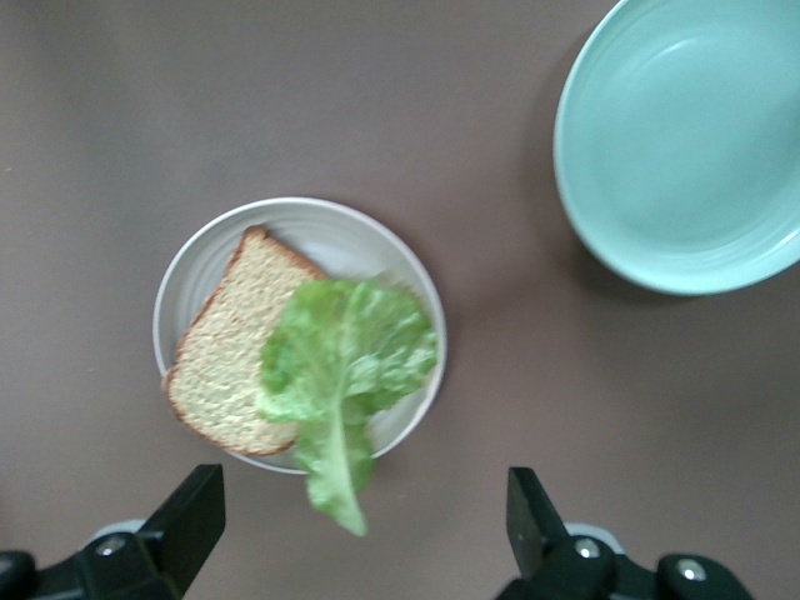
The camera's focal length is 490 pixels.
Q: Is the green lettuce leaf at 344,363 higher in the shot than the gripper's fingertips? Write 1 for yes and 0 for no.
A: 1
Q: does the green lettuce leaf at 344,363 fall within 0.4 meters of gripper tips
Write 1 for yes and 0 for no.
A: 1
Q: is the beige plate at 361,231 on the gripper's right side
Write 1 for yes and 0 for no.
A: 0
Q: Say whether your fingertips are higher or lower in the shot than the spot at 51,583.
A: higher
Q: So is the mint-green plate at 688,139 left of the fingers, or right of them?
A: right
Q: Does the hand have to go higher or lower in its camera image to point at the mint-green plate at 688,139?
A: up
